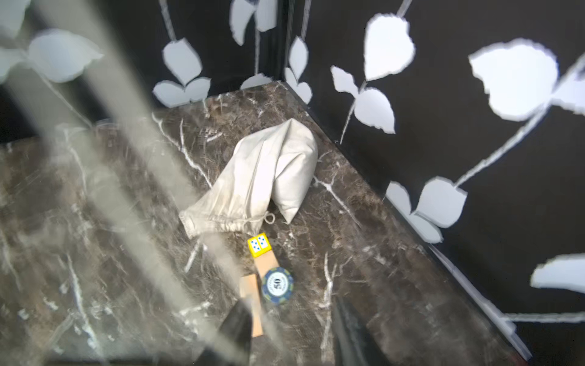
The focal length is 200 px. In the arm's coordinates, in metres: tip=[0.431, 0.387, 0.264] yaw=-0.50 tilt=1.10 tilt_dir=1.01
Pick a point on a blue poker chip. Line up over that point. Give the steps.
Blue poker chip: at (277, 281)
Where the gripper would land: (268, 334)
Gap right in the picture ≈ 0.004 m
Gap up in the picture ≈ 0.050 m
Picture right, in the arm's axes = (cos(yaw), sin(yaw)) = (cos(-0.50), sin(-0.50)) = (0.878, -0.479)
Picture up, in the arm's axes = (-sin(yaw), cos(yaw)) = (0.479, 0.878)
Move = gap right · picture right + gap up · picture up = 0.004 · (0.878, -0.479) + 0.050 · (0.479, 0.878) = (0.027, 0.042) m
New position = tip + move = (0.431, 0.387) + (0.027, 0.042) = (0.458, 0.429) m
Distance to move = √(0.027² + 0.042²) = 0.050 m
Lined up before moving (within 0.02 m)? 0.050 ≥ 0.02, so no
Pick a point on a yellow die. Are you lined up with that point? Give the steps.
Yellow die: at (259, 244)
Where the gripper would land: (268, 334)
Gap right in the picture ≈ -0.025 m
Gap up in the picture ≈ 0.108 m
Picture right, in the arm's axes = (cos(yaw), sin(yaw)) = (cos(-0.50), sin(-0.50)) = (0.878, -0.479)
Picture up, in the arm's axes = (-sin(yaw), cos(yaw)) = (0.479, 0.878)
Move = gap right · picture right + gap up · picture up = -0.025 · (0.878, -0.479) + 0.108 · (0.479, 0.878) = (0.030, 0.107) m
New position = tip + move = (0.431, 0.387) + (0.030, 0.107) = (0.461, 0.494) m
Distance to move = √(0.030² + 0.107²) = 0.111 m
Lined up (within 0.02 m)? 0.111 ≥ 0.02, so no
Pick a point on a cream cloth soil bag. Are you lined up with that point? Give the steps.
Cream cloth soil bag: at (269, 169)
Where the gripper would land: (268, 334)
Gap right in the picture ≈ -0.018 m
Gap up in the picture ≈ 0.200 m
Picture right, in the arm's axes = (cos(yaw), sin(yaw)) = (cos(-0.50), sin(-0.50)) = (0.878, -0.479)
Picture up, in the arm's axes = (-sin(yaw), cos(yaw)) = (0.479, 0.878)
Move = gap right · picture right + gap up · picture up = -0.018 · (0.878, -0.479) + 0.200 · (0.479, 0.878) = (0.080, 0.184) m
New position = tip + move = (0.431, 0.387) + (0.080, 0.184) = (0.511, 0.571) m
Distance to move = √(0.080² + 0.184²) = 0.201 m
Lined up (within 0.02 m)? 0.201 ≥ 0.02, so no
